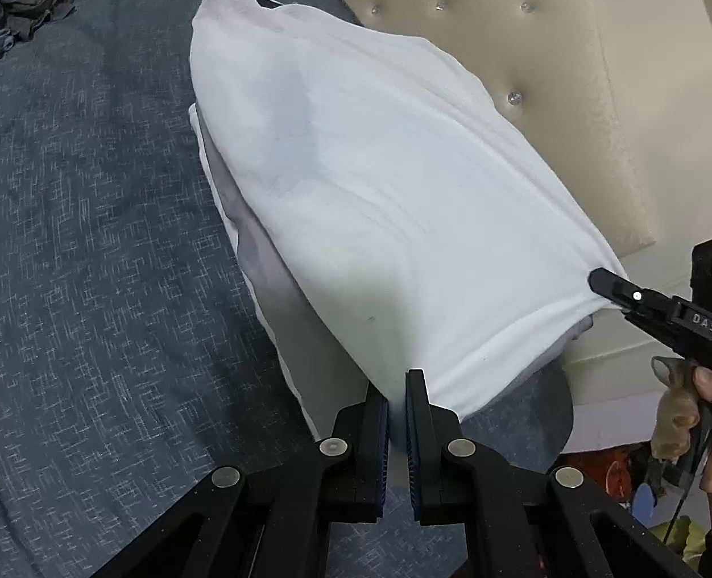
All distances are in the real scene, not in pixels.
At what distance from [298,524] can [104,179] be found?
32.3cm

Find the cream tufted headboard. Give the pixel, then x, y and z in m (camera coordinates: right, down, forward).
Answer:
(508, 11), at (0.200, -0.390, 0.336)

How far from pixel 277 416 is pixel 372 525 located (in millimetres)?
129

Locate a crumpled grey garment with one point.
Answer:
(13,17)

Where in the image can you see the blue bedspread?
(81, 216)

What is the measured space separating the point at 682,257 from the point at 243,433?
52.8cm

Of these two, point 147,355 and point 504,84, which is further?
point 504,84

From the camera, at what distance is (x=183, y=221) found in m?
0.274

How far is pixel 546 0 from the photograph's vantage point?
29.1 centimetres

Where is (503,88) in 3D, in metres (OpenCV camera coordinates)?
(0.198, -0.281, 0.394)

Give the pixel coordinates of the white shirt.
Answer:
(383, 193)

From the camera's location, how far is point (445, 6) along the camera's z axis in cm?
39.4

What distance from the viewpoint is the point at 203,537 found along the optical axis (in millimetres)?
49

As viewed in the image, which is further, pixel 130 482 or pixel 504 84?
pixel 504 84

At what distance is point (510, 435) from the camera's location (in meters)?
0.358

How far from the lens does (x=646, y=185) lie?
0.312 meters

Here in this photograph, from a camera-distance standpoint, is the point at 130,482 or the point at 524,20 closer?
the point at 130,482

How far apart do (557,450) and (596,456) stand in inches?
35.05

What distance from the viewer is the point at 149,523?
17.7 centimetres

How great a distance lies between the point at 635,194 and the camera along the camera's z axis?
32.2 cm

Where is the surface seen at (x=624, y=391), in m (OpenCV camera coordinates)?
(0.419, 0.169, 0.413)
